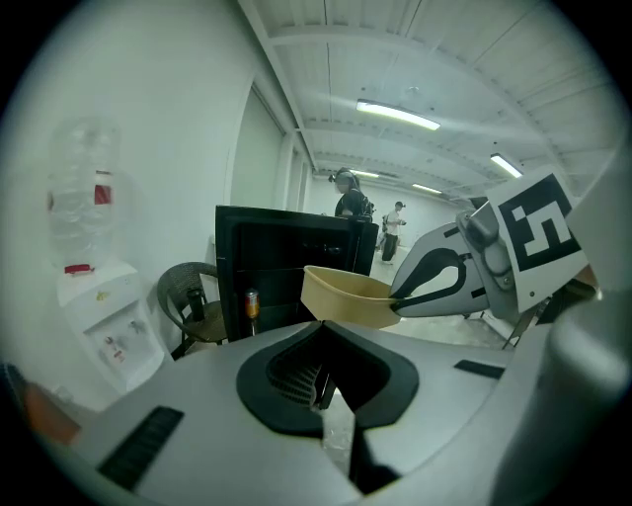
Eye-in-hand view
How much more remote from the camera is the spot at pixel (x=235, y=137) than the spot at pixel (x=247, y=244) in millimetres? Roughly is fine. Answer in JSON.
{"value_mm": 710}

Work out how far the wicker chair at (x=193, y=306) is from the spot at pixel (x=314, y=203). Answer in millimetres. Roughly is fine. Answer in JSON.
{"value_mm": 4302}

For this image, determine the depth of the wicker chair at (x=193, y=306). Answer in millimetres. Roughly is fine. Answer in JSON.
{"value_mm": 717}

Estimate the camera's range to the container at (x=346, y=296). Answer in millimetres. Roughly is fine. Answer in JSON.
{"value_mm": 138}

